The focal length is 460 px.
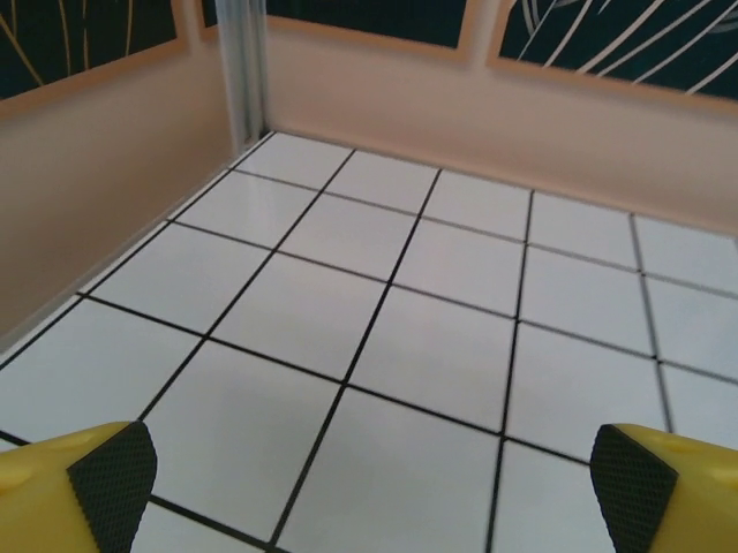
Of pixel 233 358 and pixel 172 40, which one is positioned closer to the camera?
pixel 233 358

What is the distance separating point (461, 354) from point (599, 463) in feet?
0.732

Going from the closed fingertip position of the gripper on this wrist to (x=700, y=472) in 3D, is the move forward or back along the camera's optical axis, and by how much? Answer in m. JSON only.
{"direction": "back", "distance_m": 0.025}

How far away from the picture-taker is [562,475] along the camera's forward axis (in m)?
0.254

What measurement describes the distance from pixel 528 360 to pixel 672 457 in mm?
250

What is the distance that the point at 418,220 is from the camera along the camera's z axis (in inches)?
16.82

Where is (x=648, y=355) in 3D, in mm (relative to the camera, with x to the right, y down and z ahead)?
(202, 55, 325)

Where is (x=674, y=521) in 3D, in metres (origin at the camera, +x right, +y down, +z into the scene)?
(0.048, 0.038, 0.070)

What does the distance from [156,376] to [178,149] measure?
0.271 metres

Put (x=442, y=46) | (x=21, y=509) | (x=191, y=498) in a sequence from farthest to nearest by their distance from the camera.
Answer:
(x=442, y=46), (x=191, y=498), (x=21, y=509)

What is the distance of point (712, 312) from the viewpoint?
362 millimetres

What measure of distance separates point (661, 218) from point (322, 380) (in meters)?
0.410

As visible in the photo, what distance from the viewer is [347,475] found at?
0.246 m

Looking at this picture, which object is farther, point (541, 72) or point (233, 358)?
point (541, 72)

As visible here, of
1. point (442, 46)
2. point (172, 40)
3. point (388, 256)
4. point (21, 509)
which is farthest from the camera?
point (442, 46)

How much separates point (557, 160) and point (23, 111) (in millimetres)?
475

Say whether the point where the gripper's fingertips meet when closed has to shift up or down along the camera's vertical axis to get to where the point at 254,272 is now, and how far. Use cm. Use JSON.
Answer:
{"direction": "up", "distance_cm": 4.0}

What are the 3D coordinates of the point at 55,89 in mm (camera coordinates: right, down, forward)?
(-229, -140, 332)

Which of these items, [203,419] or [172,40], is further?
[172,40]

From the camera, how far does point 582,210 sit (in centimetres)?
46.0

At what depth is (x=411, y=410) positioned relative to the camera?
0.278 metres

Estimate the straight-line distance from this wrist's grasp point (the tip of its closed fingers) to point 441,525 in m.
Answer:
0.168

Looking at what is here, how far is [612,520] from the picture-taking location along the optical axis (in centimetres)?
8.7

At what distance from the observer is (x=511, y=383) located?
0.299 metres

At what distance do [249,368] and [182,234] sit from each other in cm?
15.7

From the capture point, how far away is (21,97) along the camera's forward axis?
311 mm

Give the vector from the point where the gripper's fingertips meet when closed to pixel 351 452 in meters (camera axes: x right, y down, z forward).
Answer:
(-0.010, 0.063, 0.162)
